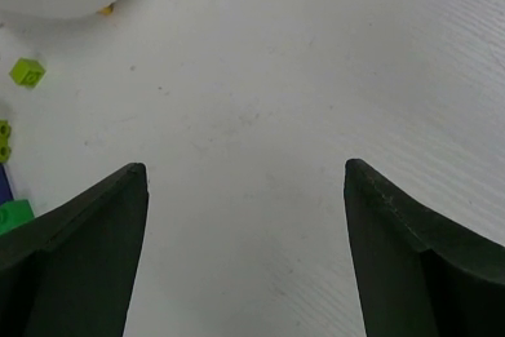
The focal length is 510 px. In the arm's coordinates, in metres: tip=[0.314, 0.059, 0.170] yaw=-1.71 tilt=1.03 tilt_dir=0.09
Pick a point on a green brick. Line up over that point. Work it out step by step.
Green brick: pixel (16, 212)
Going straight down, the gripper lands at: (349, 169)
Gap right in the picture ≈ -0.235 m
Gap up in the picture ≈ -0.028 m
Picture right, in the arm's axes = (cos(yaw), sin(yaw)) = (cos(-1.71), sin(-1.71)) = (-0.139, -0.990)
Picture up, in the arm's axes = (-sin(yaw), cos(yaw)) = (0.990, -0.139)
Move = gap right * picture right + gap up * picture up = -0.235 * (-0.139, -0.990) + (-0.028) * (0.990, -0.139) = (0.005, 0.237) m
Target = tip + move = (0.314, 0.059) + (0.005, 0.237) = (0.319, 0.296) m
Length of the move = sqrt(0.005^2 + 0.237^2) = 0.237 m
Lined up before the move (within 0.02 m)? 0.237 >= 0.02, so no
